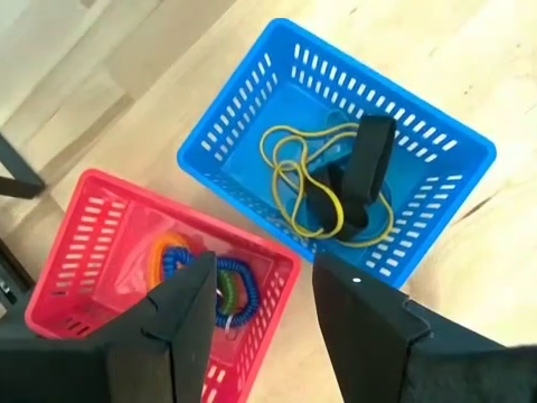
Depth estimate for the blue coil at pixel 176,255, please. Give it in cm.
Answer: About 27.0 cm.
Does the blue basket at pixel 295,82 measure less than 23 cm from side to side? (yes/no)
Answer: Yes.
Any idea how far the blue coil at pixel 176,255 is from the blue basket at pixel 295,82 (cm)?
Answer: About 15.8 cm.
